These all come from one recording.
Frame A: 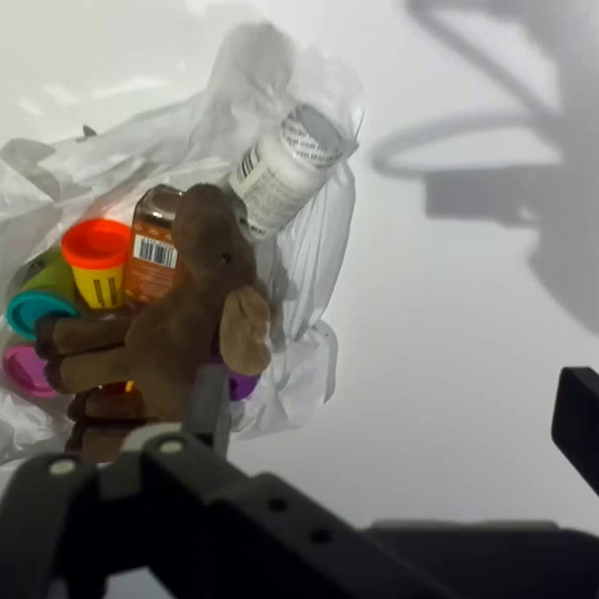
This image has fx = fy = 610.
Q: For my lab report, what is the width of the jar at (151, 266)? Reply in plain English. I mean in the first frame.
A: That'd be about 1.2 in.
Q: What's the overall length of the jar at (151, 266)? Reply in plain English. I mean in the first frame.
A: Best guess, 3.3 in.
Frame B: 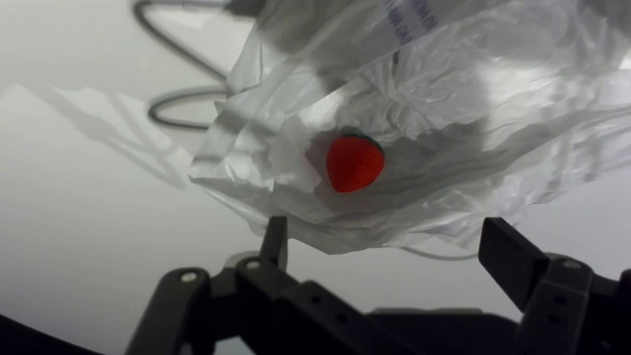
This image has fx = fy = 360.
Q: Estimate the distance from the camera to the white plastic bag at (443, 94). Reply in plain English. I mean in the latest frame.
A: Maybe 10.4 in.
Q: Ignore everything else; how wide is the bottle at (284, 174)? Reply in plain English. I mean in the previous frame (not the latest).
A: Approximately 1.9 in.
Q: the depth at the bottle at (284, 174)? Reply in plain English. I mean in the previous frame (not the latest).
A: Maybe 15.0 in.
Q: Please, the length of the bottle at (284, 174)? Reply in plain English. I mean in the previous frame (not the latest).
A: Probably 3.1 in.
